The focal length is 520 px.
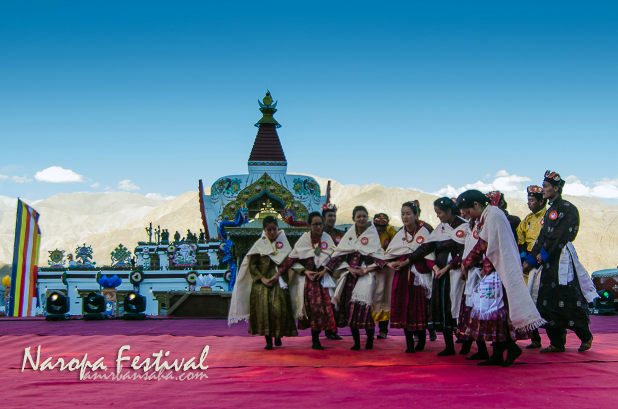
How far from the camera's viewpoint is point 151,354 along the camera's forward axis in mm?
4785

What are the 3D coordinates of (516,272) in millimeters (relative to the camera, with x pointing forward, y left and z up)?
(3941, -1584, -517)

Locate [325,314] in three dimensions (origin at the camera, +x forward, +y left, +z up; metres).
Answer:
(5.12, -0.17, -1.09)

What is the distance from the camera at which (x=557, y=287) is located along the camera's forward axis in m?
4.74

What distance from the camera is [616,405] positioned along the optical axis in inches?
109

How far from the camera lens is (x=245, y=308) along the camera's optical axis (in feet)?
17.9

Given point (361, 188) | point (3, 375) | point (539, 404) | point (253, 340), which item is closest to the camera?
point (539, 404)

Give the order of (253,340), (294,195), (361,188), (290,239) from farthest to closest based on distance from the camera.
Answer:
(361,188), (294,195), (290,239), (253,340)

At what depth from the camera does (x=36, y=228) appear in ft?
37.1

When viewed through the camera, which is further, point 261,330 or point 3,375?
point 261,330

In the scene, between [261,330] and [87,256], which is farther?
[87,256]

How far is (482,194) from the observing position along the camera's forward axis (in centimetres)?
430

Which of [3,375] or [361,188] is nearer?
[3,375]

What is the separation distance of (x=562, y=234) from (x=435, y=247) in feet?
3.75

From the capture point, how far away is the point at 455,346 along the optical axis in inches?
209

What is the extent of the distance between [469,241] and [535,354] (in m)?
1.23

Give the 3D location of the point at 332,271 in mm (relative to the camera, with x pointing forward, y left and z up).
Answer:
(5262, -236, -684)

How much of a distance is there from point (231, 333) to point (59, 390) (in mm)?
3575

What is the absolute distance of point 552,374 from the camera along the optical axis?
3607mm

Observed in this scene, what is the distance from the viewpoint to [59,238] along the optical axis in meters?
65.6

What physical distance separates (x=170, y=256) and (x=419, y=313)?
575 inches

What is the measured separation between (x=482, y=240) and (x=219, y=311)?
6.67 m

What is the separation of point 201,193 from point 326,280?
18067 millimetres
